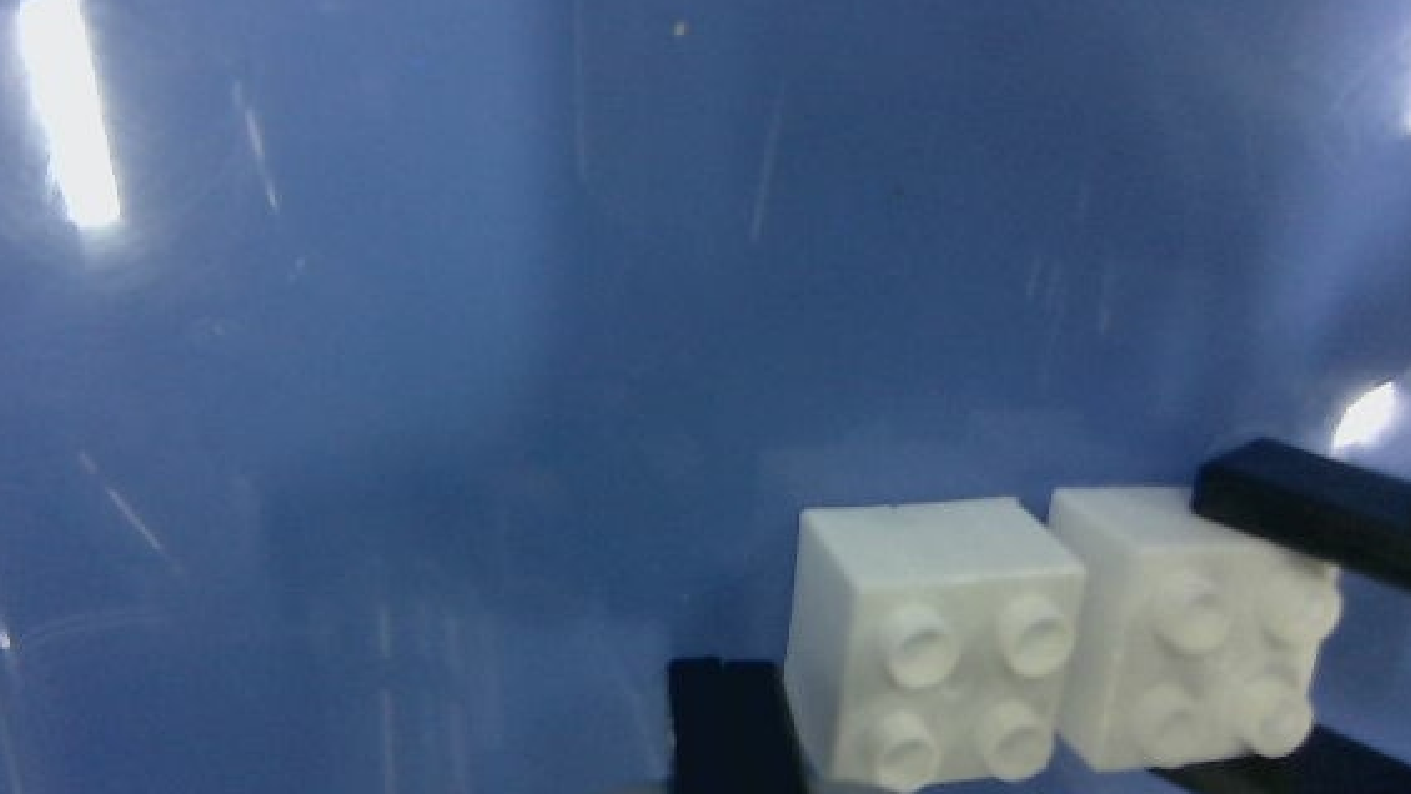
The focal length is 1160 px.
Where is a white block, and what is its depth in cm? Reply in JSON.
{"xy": [932, 612], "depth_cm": 14.3}
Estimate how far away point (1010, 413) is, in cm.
16.1
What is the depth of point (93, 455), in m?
0.137
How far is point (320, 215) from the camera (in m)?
0.133
